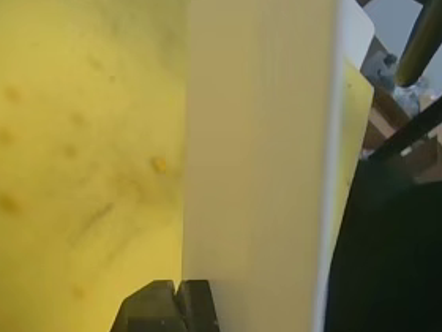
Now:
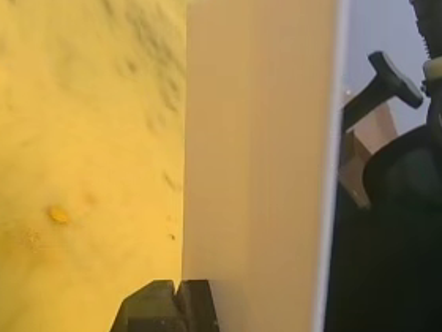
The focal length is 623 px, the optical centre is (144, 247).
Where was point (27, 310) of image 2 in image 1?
[139, 238]
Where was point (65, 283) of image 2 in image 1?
[168, 222]
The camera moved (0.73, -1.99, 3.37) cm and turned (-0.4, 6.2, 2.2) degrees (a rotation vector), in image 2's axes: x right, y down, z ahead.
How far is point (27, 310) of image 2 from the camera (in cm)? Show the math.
Match in image 1: (139, 238)
Lens distortion: small
Corrected for the turn = (139, 238) rotated by (0.4, -6.2, -2.2) degrees = (71, 235)
Shift in y = 235 − 310 = -75 px
Pixels from centre = 235 − 247 = -12 px
Depth = (focal length × move down − pixels from centre × move ahead) / shift = (623 × (-1.99) − (-12) × 3.37) / (-75) = (-1239.77 − (-40.44)) / (-75) = -1199.33 / (-75) = 16.0 cm
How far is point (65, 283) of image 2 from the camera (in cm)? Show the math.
Match in image 1: (168, 222)
Lens distortion: small
Corrected for the turn = (168, 222) rotated by (0.4, -6.2, -2.2) degrees = (99, 218)
Shift in y = 218 − 283 = -65 px
Pixels from centre = 218 − 247 = -29 px
Depth = (focal length × move down − pixels from centre × move ahead) / shift = (623 × (-1.99) − (-29) × 3.37) / (-65) = (-1239.77 − (-97.73)) / (-65) = -1142.04 / (-65) = 17.6 cm
